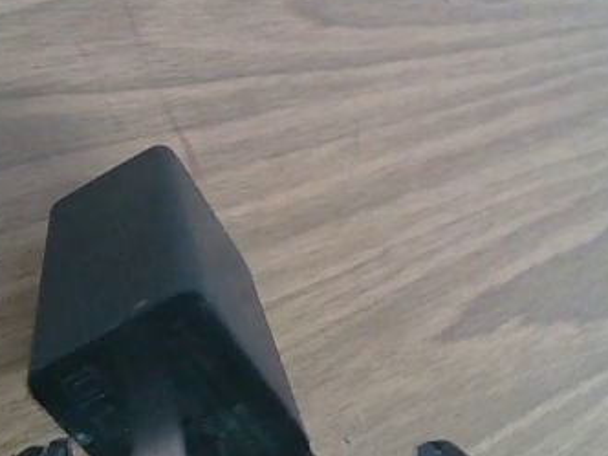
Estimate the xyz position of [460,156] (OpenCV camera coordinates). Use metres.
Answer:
(0.043, -0.020, 0.207)

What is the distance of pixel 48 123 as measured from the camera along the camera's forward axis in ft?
0.467

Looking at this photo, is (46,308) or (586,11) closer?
(46,308)

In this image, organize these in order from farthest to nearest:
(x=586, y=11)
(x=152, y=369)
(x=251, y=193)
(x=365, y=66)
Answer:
(x=586, y=11) → (x=365, y=66) → (x=251, y=193) → (x=152, y=369)

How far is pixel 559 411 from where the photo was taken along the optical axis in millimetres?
202

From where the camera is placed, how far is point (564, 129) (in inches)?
9.29

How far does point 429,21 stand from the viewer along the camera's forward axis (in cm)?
21.4

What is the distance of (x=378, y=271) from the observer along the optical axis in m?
0.180

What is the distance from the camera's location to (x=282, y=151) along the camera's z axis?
0.173 metres

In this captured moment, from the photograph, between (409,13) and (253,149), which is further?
(409,13)

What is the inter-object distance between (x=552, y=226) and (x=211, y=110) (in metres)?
0.113

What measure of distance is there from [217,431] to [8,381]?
0.061 meters

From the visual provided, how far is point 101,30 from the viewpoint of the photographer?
0.154 meters

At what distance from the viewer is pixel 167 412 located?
8.0cm

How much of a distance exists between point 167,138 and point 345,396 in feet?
0.232

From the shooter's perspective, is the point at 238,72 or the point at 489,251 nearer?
the point at 238,72

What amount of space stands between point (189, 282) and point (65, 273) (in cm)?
2.7

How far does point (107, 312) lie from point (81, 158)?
73 millimetres

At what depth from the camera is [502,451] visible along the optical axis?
18.7 cm

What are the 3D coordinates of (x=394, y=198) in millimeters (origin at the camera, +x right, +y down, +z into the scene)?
(23, -8, 189)

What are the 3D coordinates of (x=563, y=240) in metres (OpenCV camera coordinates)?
(0.076, 0.004, 0.221)

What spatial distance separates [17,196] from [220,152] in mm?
47

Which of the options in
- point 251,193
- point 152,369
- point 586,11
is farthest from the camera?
point 586,11
